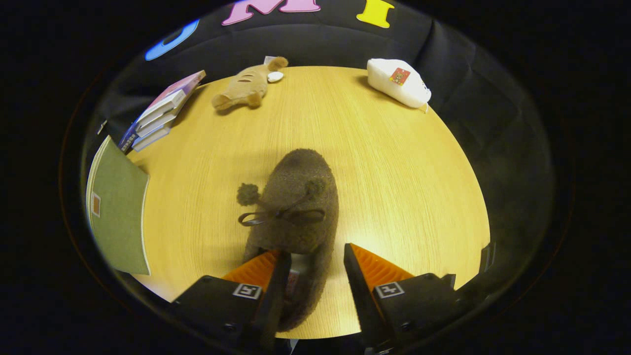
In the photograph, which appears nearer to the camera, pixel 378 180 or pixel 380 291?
pixel 380 291

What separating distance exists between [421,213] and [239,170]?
292 millimetres

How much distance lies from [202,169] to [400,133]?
38.1 cm

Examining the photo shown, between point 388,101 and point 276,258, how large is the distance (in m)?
0.426

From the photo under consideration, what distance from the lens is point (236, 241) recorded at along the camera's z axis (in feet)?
0.611

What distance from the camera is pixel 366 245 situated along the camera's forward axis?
189mm

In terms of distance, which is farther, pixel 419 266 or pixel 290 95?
pixel 290 95

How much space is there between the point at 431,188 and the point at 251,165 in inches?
11.77

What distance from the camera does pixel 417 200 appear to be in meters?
0.218

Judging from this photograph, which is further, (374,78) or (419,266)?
(374,78)

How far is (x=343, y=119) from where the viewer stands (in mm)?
286

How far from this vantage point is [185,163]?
0.239 m

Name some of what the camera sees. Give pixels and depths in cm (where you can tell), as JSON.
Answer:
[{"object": "flat green book", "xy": [118, 212]}, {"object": "thin dark bow", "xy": [281, 215]}, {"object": "round wooden table", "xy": [394, 162], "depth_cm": 24.6}, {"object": "tan plush toy", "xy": [246, 86], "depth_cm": 26.1}, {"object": "fuzzy brown shoe", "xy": [296, 197]}]

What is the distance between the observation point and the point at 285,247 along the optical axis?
0.384 feet

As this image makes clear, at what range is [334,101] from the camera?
311 mm

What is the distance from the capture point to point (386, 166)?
0.242 metres

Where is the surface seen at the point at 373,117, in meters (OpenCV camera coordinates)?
(0.109, -0.157, 0.294)

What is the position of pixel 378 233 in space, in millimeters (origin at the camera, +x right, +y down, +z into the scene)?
(78, 76, 196)
